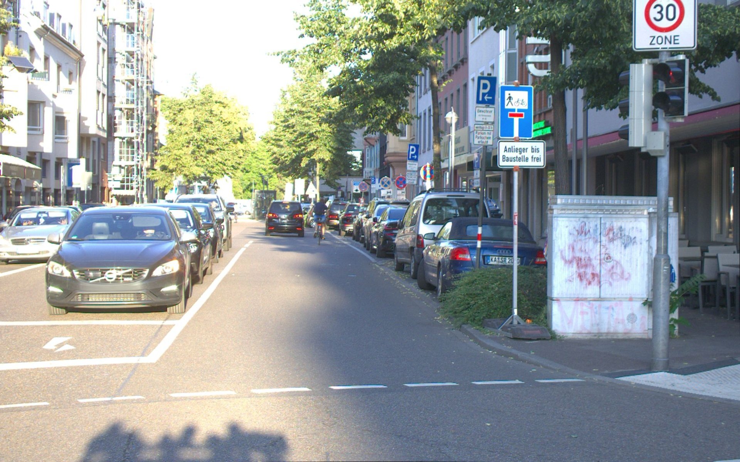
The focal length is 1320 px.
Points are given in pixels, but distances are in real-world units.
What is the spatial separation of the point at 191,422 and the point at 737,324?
9383mm

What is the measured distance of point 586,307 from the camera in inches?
602

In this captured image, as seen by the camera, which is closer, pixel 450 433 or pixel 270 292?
pixel 450 433

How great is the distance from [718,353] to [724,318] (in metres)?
3.80

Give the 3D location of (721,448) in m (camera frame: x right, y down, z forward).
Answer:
(2.27, 1.42, 8.48)

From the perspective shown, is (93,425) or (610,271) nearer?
(93,425)

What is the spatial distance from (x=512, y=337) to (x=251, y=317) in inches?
146

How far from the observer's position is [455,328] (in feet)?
53.2

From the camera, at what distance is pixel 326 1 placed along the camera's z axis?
31.9 metres

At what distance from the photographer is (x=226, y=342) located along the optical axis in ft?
45.7

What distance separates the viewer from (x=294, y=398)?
33.9 ft

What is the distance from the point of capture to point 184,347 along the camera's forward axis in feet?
43.9

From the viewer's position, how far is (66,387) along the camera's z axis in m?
10.5

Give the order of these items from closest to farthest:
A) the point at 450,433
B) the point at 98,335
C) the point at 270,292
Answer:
1. the point at 450,433
2. the point at 98,335
3. the point at 270,292

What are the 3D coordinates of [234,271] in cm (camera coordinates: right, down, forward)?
(-266, 90, 2643)

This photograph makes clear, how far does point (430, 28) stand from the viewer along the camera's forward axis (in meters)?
17.6

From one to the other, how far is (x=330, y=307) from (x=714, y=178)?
7773 mm

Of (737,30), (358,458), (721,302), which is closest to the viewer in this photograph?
(358,458)

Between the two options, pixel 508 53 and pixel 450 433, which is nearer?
pixel 450 433

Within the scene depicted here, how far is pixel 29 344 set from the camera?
13748 millimetres

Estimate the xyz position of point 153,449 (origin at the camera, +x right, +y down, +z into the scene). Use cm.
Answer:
(-130, 134, 801)

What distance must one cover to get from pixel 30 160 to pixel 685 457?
5094cm

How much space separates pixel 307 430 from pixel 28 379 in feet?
10.6
